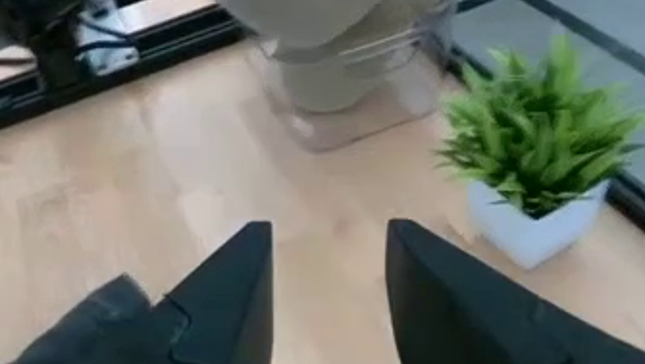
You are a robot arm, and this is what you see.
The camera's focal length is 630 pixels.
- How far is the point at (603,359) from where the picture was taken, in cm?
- Around 6.3 cm.
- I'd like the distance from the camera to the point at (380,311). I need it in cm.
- I'd estimate 46.2 cm.
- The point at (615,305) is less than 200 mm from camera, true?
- No
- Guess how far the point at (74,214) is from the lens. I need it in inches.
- The depth is 22.1 in.
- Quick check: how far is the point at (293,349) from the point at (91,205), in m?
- Just about 0.247 m.
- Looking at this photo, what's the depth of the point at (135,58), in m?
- Approximately 0.703 m.
